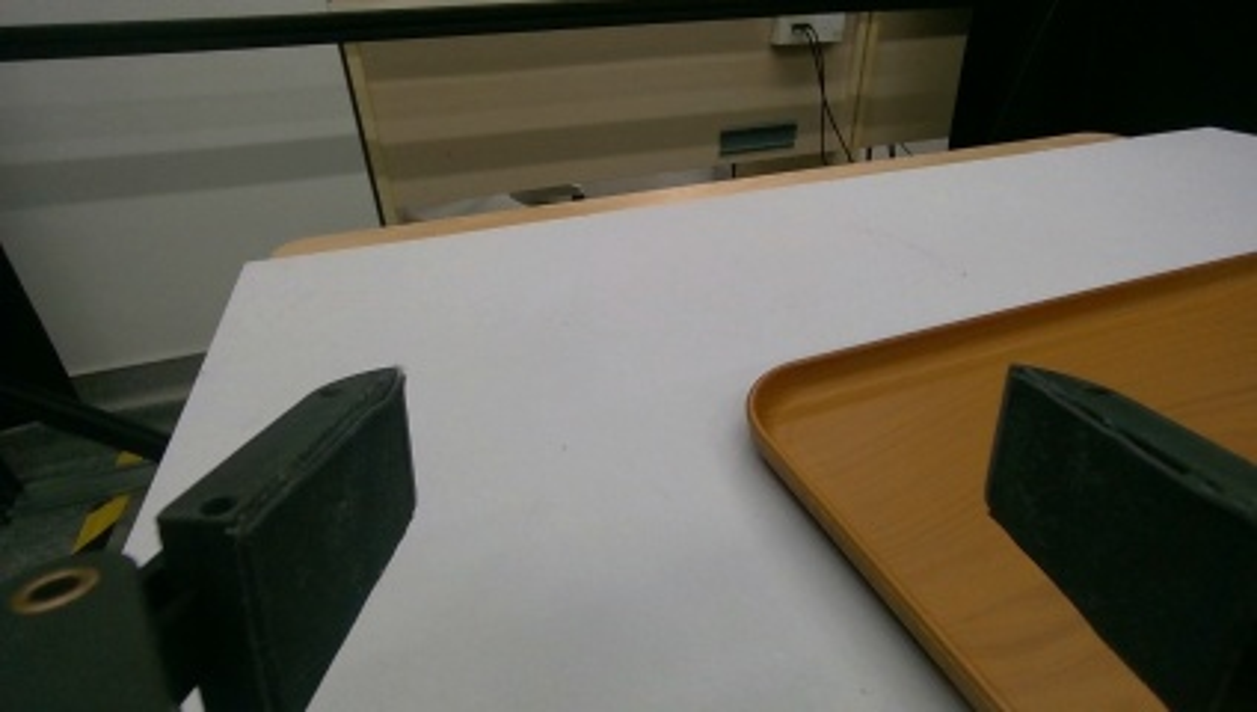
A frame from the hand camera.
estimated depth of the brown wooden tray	0.215 m
